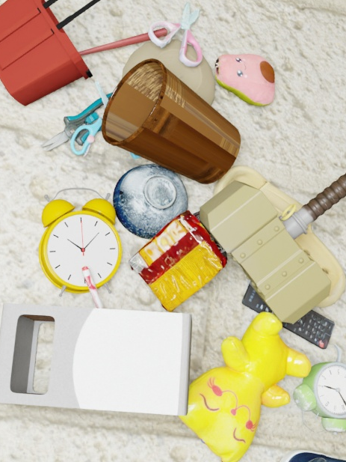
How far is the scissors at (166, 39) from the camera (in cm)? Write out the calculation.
Edge pixels: (187, 3), (187, 66)
Actual span across the view ≈ 10.0 cm
Span in the image = 66 − 3 = 63 px
Focal length ≈ 690 px
Depth = focal length × actual span / span in the image = 690 × 10.0 / 63 = 109.5 cm
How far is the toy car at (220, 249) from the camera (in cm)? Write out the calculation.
Edge pixels: (195, 212), (227, 259)
Actual span across the view ≈ 8.3 cm
Span in the image = √((227 − 195)² + (259 − 212)²) = 57 px
Depth = focal length × actual span / span in the image = 690 × 8.3 / 57 = 100.5 cm
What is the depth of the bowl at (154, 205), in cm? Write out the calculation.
Edge pixels: (120, 222), (179, 176)
Actual span across the view ≈ 10.9 cm
Span in the image = √((179 − 120)² + (222 − 176)²) = 75 px
Depth = focal length × actual span / span in the image = 690 × 10.9 / 75 = 100.3 cm
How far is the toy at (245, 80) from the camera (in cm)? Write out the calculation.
Edge pixels: (215, 80), (275, 80)
Actual span across the view ≈ 9.5 cm
Span in the image = 275 − 215 = 60 px
Depth = focal length × actual span / span in the image = 690 × 9.5 / 60 = 109.2 cm
